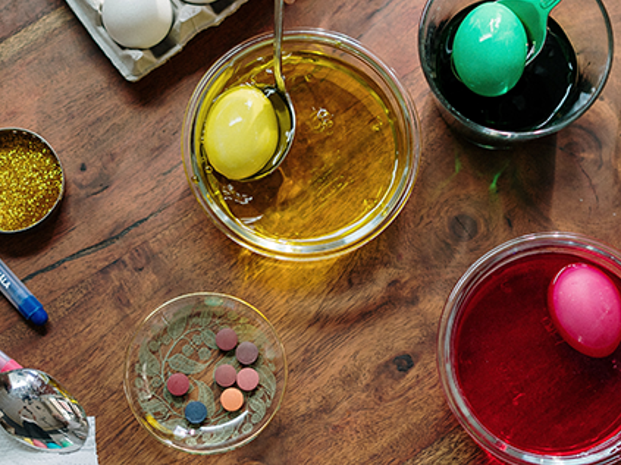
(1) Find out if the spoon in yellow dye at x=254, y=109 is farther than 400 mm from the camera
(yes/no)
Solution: yes
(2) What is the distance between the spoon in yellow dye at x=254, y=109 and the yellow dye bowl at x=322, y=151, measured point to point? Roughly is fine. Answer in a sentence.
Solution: The vector from the spoon in yellow dye at x=254, y=109 to the yellow dye bowl at x=322, y=151 has a length of 56 mm.
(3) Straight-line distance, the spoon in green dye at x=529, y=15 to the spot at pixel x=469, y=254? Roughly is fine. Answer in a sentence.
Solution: The estimated distance from the spot at pixel x=469, y=254 to the spoon in green dye at x=529, y=15 is 147 mm.
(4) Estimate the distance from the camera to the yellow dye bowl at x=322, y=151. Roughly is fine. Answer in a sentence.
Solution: The yellow dye bowl at x=322, y=151 has a depth from the camera of 616 mm.
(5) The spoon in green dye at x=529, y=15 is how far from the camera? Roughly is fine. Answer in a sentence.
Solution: The camera sees the spoon in green dye at x=529, y=15 at a depth of 587 mm.
